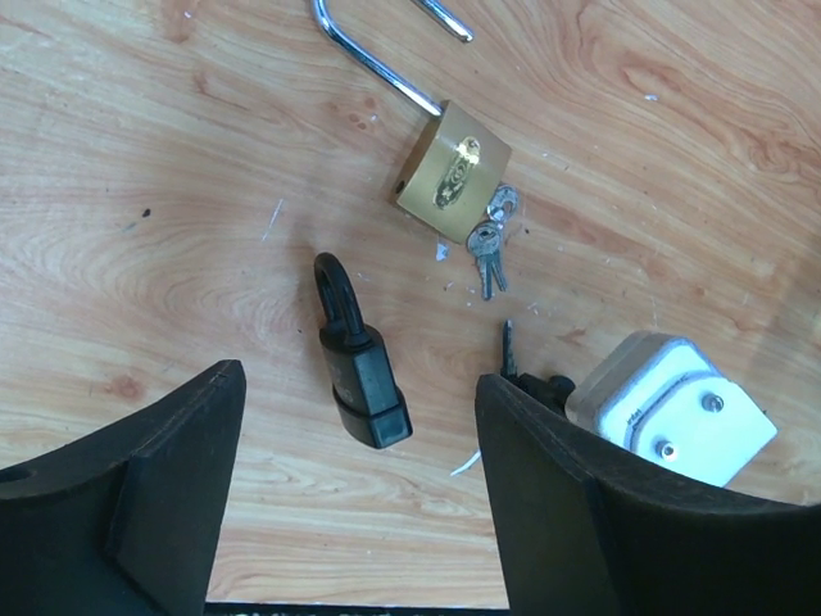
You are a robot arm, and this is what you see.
Depth to the dangling key @ x=485, y=240, please. A rough figure will do.
=> Looks like 12 inches.
Tell me how far the end effector's fingertips are from the black padlock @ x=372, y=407. A rough figure will do.
=> About 4 inches straight-line.
Operator question: is the dangling key @ x=485, y=240 to the gripper's left in this view?
=> no
